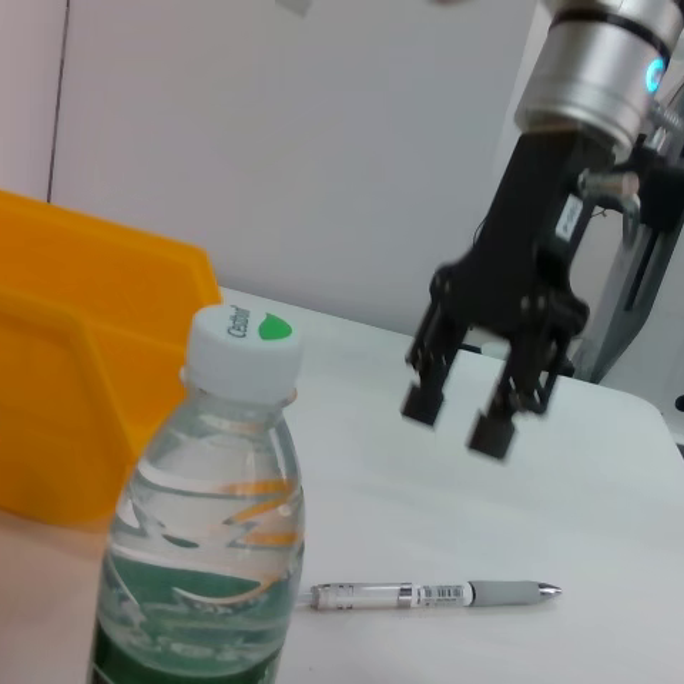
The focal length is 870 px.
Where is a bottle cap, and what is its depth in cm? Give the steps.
Position in the image: (244, 356)
Endpoints: (188, 344), (300, 364)
Size in pixels = √((300 − 188)² + (364 − 344)²) = 114 px
Actual size ≈ 3.0 cm
Depth = focal length × actual size / size in pixels = 870 × 3.0 / 114 = 22.9 cm
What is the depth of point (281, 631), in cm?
26.3
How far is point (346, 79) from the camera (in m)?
0.78
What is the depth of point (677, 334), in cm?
200.0
